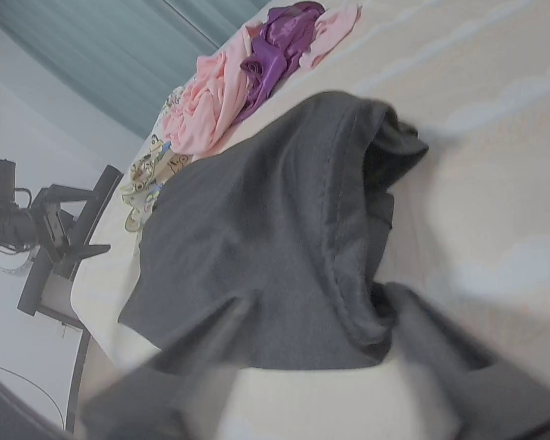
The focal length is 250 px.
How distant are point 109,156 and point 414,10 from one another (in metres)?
3.004

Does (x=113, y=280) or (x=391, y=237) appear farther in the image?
(x=113, y=280)

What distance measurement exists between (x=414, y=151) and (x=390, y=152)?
0.013 m

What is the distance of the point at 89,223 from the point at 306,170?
9.199ft

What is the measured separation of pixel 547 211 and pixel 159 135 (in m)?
0.578

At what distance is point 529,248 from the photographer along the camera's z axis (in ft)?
0.208

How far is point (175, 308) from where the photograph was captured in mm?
210

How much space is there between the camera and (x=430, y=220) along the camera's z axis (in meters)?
0.098

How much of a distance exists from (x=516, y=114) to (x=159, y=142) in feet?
1.831

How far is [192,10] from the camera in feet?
4.354

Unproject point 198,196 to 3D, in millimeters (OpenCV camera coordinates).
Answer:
(-82, -22, 270)

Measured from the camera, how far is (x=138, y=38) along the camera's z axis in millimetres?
1554

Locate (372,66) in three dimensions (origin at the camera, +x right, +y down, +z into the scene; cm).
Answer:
(7.7, -12.2, 17.0)

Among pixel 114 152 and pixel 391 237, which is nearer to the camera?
pixel 391 237

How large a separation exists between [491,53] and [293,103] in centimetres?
18.6

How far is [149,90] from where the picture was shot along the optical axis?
2.037 m

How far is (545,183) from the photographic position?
0.063 meters

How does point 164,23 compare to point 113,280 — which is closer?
point 113,280

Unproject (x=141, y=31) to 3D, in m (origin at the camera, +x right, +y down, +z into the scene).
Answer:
(-1.084, -1.347, 1.498)

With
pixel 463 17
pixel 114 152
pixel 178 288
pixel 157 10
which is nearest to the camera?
pixel 463 17

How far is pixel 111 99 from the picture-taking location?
219.5cm

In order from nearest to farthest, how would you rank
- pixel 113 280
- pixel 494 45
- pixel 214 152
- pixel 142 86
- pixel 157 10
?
pixel 494 45 < pixel 214 152 < pixel 113 280 < pixel 157 10 < pixel 142 86

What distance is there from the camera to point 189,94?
17.25 inches
